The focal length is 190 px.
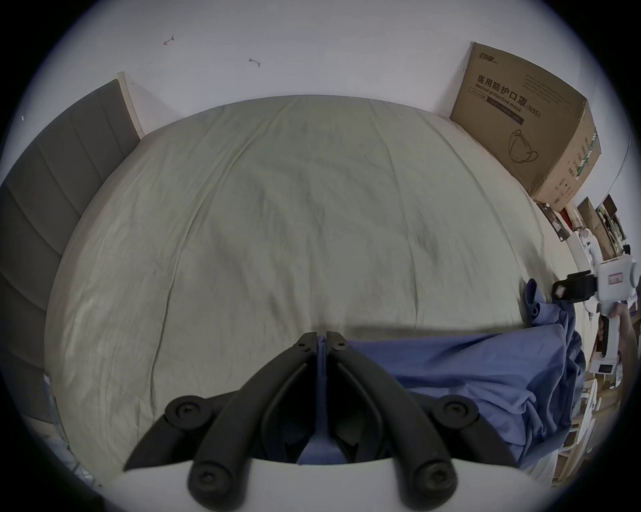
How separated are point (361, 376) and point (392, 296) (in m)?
0.119

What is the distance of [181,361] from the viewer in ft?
0.417

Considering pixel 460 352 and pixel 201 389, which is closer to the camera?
pixel 201 389

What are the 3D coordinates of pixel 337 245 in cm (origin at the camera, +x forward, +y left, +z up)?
(19.8, -1.8, 1.2)

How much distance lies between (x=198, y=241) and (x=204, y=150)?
254mm

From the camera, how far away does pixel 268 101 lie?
1.646 feet

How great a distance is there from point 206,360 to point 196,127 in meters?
0.624

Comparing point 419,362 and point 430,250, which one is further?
point 430,250

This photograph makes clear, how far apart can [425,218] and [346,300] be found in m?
0.162

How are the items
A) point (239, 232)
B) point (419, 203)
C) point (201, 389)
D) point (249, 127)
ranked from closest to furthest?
point (201, 389) < point (239, 232) < point (419, 203) < point (249, 127)

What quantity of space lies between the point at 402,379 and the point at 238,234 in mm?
223

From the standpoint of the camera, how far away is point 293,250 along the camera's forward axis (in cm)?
19.3

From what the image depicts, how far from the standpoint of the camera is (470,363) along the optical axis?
13.2cm

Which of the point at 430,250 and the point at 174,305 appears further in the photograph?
the point at 430,250

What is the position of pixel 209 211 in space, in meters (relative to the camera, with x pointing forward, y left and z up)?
(0.217, 0.146, 0.059)

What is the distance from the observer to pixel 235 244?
0.634 ft

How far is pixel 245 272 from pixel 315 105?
0.566 meters

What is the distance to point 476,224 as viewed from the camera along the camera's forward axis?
23.3 cm

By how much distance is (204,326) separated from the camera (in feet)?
0.482

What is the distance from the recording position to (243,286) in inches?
6.70

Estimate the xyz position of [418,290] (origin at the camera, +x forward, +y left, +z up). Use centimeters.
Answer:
(17.6, -10.0, -3.4)

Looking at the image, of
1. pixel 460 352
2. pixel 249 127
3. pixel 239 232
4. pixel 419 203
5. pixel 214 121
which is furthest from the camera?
pixel 214 121

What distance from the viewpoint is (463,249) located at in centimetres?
20.5
